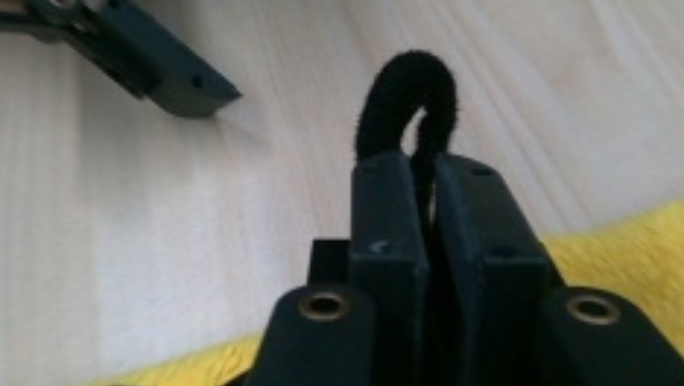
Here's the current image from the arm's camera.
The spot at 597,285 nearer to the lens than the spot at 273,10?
yes
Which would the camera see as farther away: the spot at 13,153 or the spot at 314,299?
the spot at 13,153
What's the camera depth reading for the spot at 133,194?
17.4 cm
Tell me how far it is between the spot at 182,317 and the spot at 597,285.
9.6 cm
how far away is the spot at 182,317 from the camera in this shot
15.5 cm
